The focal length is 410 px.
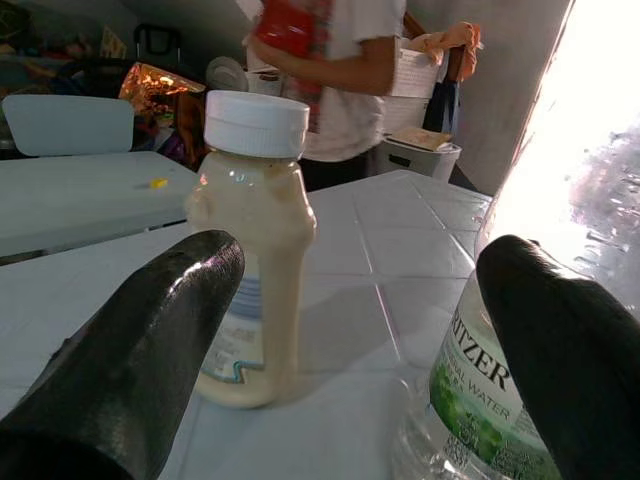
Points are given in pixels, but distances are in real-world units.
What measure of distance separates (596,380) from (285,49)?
94.5 cm

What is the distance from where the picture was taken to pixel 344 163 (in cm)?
100.2

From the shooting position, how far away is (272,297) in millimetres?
166

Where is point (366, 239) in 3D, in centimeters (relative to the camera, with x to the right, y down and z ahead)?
(4.6, 0.4, 40.3)

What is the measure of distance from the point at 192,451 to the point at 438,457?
0.331ft

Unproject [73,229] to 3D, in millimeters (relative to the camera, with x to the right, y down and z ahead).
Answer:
(-548, -13, 896)

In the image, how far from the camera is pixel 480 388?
133mm

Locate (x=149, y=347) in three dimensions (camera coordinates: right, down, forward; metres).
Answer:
(-0.025, 0.017, 0.060)

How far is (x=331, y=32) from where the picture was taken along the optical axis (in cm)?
86.5

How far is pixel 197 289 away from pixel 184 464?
0.120 meters

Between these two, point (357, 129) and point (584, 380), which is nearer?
point (584, 380)

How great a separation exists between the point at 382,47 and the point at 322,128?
21.5 cm

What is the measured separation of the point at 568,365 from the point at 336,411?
15.0 centimetres

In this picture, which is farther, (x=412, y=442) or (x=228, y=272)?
(x=412, y=442)

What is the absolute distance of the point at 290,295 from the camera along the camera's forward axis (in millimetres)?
173

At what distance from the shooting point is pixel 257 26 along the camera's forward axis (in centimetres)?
91.9

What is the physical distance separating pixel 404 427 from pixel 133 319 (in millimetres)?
171

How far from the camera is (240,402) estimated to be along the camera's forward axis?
0.594ft

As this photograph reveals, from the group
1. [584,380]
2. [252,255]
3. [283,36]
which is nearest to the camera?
[584,380]

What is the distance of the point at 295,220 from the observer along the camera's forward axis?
16.2 cm

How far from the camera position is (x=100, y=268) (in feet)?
0.914

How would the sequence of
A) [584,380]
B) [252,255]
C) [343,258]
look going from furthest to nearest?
[343,258], [252,255], [584,380]

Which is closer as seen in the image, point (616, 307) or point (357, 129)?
point (616, 307)
